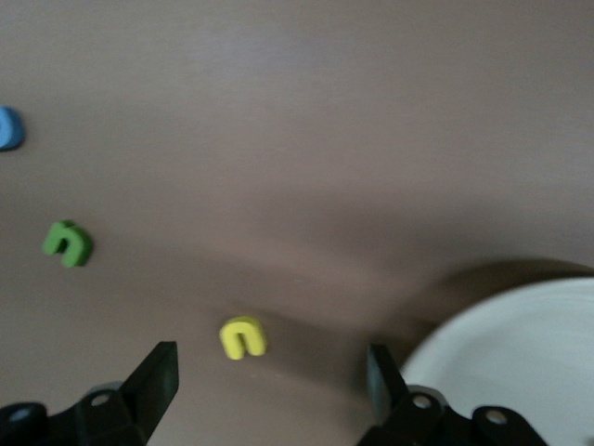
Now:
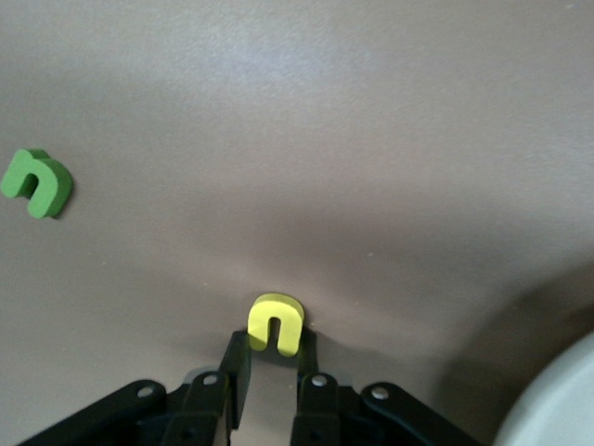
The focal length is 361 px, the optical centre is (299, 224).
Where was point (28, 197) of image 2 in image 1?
[61, 253]
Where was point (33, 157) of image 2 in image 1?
[64, 226]
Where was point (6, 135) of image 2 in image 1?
[43, 210]
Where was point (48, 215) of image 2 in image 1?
[76, 264]
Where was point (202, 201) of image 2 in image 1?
[184, 248]
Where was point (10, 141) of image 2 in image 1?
[47, 214]
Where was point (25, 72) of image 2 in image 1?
[55, 166]
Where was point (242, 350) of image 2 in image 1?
on the gripper
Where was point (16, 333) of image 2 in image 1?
[57, 350]
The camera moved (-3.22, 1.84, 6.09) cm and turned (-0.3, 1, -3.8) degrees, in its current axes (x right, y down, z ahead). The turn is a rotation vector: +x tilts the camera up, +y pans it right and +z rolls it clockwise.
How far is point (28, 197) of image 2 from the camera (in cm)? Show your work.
Match in image 1: (61, 253)
Lens distortion: small
Corrected for the turn = (61, 253) rotated by (0.3, -1, 3.8) degrees = (51, 235)
Parallax in y = 235 - 197 = 38 px
Pixels from centre = 235 - 224 = 11 px
Depth = (focal length · move down - pixels from centre · move ahead) / parallax = (361 · 1.84 - 11 · 6.09) / 38 = (664.24 - 66.99) / 38 = 597.25 / 38 = 15.7 cm
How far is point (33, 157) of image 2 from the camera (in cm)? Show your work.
Match in image 1: (64, 226)
Lens distortion: small
Corrected for the turn = (64, 226) rotated by (0.3, -1, 3.8) degrees = (55, 208)
Parallax in y = 208 - 157 = 51 px
Pixels from centre = 208 - 224 = -16 px
Depth = (focal length · move down - pixels from centre · move ahead) / parallax = (361 · 1.84 - (-16) · 6.09) / 51 = (664.24 - (-97.44)) / 51 = 761.68 / 51 = 14.9 cm
